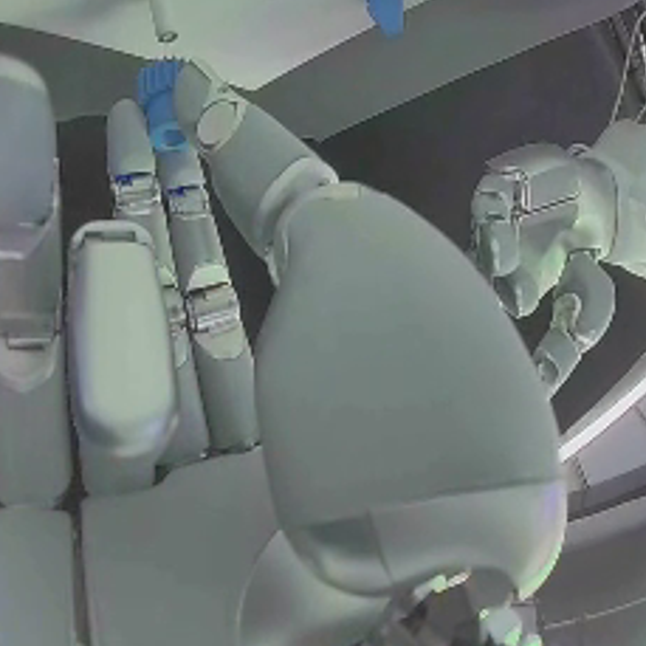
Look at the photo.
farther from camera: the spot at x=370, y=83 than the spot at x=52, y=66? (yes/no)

yes

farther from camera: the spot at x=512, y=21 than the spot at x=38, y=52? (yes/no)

yes

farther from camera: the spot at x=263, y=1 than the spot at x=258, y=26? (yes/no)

no

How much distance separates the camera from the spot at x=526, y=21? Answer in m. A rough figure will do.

Somewhere near 0.34 metres.

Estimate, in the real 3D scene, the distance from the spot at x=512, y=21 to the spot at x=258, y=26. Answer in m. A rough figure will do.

Looks like 0.31 metres.

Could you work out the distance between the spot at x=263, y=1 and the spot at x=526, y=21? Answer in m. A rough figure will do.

About 0.35 metres apart.

